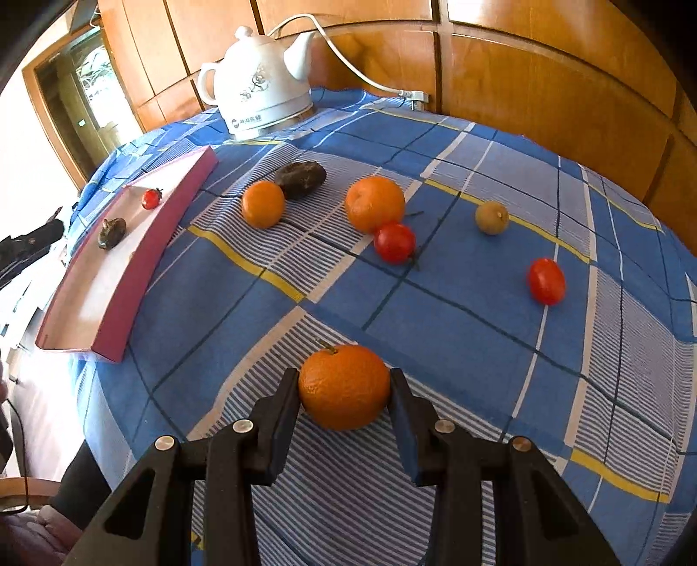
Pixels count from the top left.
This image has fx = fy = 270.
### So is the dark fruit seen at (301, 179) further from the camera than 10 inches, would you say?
Nope.

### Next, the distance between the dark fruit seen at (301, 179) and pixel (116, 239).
Roughly 10.1 inches.

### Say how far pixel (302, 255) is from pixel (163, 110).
Roughly 47.3 inches.

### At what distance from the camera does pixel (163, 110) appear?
Roughly 28.0 inches.

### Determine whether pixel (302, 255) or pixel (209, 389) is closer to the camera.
Pixel (209, 389).

